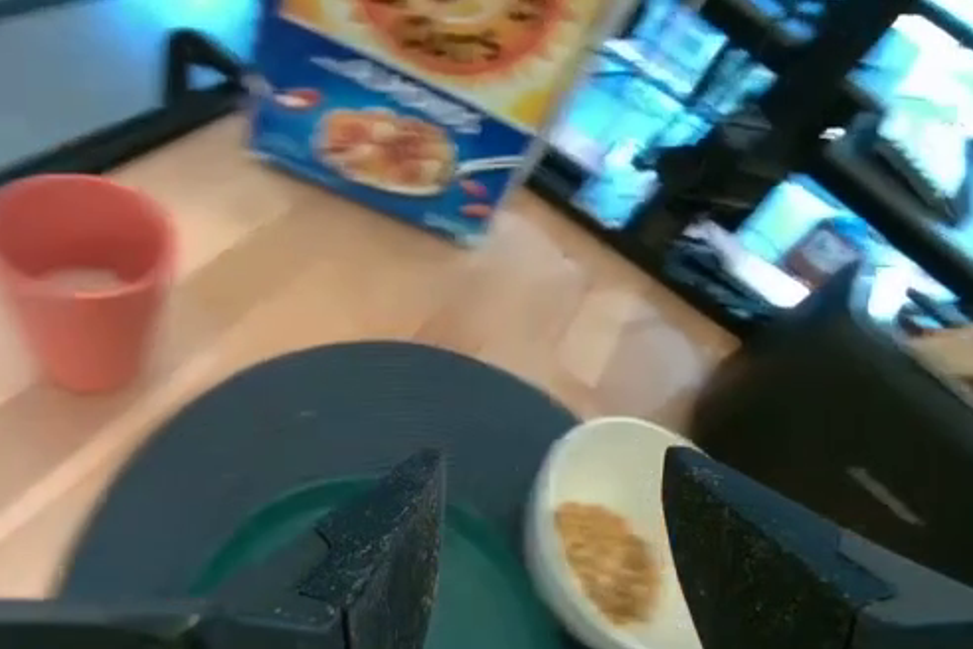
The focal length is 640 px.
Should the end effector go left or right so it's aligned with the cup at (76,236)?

Left

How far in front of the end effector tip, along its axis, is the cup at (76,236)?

~0.236 m

